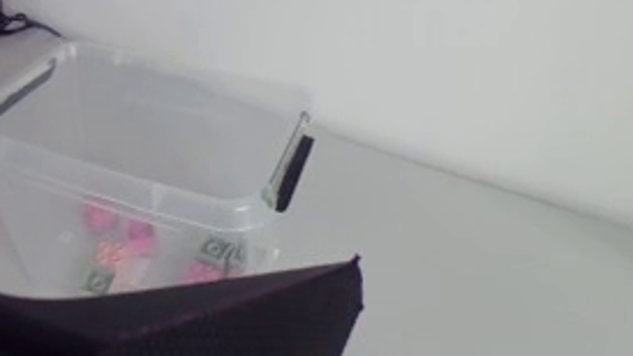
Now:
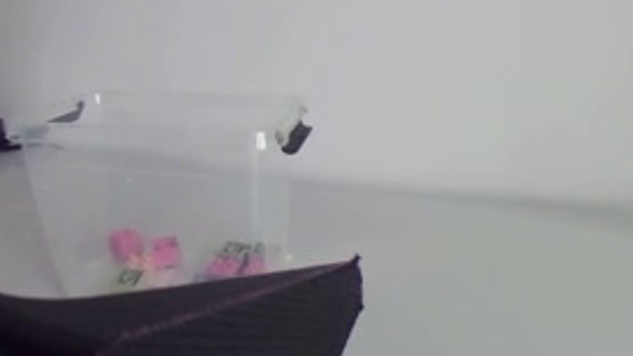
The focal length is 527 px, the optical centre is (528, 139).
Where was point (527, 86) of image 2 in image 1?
[576, 82]
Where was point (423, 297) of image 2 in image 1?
[414, 342]
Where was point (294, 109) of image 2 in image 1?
[296, 116]
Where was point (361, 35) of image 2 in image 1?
out of view
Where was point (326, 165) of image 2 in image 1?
[329, 118]
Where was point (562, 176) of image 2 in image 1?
[589, 182]
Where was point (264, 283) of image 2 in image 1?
on the gripper
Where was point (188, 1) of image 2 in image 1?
out of view
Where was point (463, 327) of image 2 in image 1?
out of view
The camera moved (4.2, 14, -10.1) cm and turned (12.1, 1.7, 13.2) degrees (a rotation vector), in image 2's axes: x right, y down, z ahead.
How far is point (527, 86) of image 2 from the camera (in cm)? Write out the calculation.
Same point in image 1: (576, 82)
Lens distortion: small
Without the rotation = (576, 82) rotated by (-12.1, -1.7, -13.2) degrees = (559, 185)
Parallax in y = 185 − 86 = 99 px
Pixels from centre = 185 − 139 = 46 px
Depth = (focal length × move down − pixels from centre × move ahead) ÷ parallax = (527 × 14 − 46 × (-10.1)) ÷ 99 = (7378 − (-464.6)) ÷ 99 = 7842.6 ÷ 99 = 79.2 cm
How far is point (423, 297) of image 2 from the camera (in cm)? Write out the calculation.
Same point in image 1: (414, 342)
Lens distortion: too large to triangulate
Depth by eye ≈ 49.7 cm
